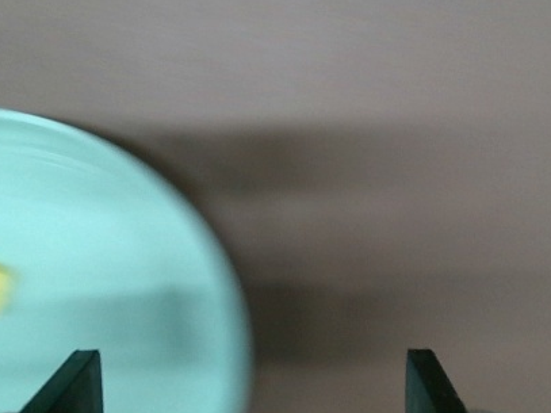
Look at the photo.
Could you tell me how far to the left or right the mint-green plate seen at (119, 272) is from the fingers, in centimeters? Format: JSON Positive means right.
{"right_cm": -6.3}

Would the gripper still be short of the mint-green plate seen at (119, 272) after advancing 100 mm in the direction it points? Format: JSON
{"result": false}

